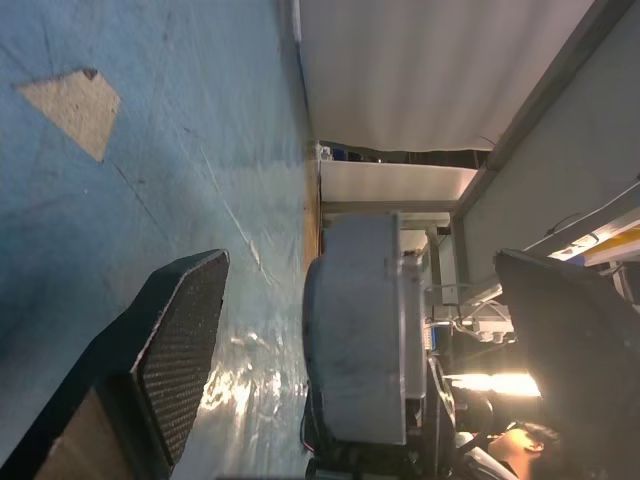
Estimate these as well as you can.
**For this image, determine the depth of the spot at pixel (582,342). (Unit: mm) Tell me briefly.**
72 millimeters or so.

**For this image, determine the depth of the spot at pixel (584,47). (Unit: mm) Tell me briefly.**
547 millimeters or so.

**For this image, determine the depth of the spot at pixel (478,99). (Unit: mm) Tell me briefly.**
811 millimeters or so.

**For this image, determine the depth of the spot at pixel (407,92). (Unit: mm) Tell me briefly.**
820 millimeters or so.

**For this image, determine the depth of the spot at pixel (158,165). (Unit: mm) Tell me briefly.**
143 millimeters or so.

